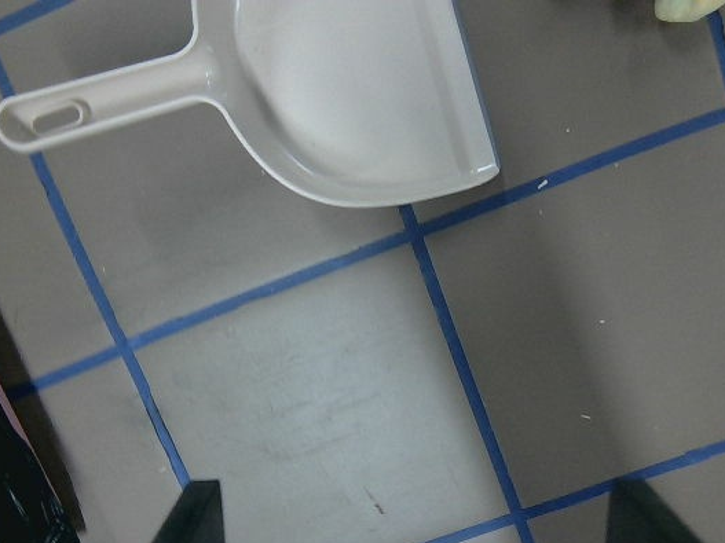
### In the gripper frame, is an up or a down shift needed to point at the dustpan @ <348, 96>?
up

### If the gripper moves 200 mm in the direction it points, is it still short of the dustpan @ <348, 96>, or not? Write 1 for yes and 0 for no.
1

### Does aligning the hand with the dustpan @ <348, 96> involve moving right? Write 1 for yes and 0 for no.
0

